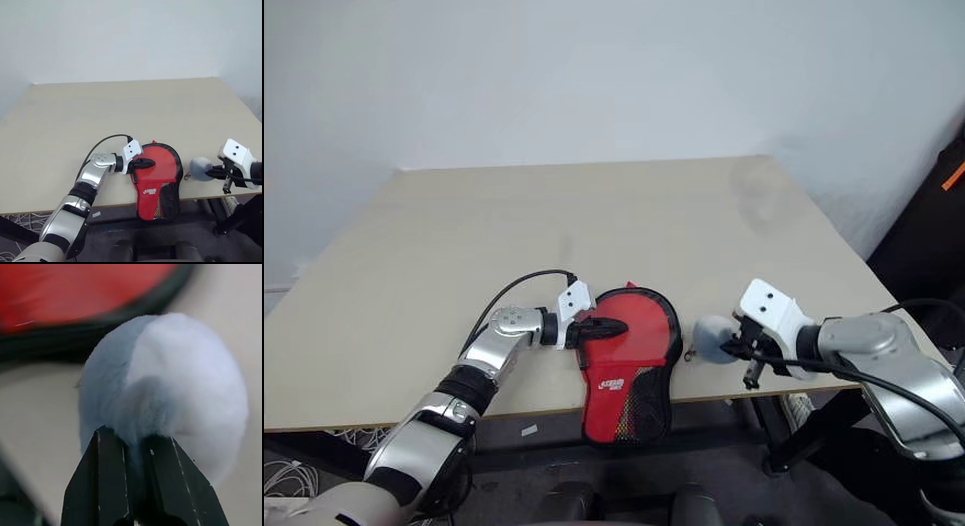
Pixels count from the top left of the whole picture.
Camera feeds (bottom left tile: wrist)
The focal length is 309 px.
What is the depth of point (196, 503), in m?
0.064
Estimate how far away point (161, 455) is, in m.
0.074
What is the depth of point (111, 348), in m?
0.102
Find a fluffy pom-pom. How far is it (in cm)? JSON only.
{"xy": [172, 392], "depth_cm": 8.9}
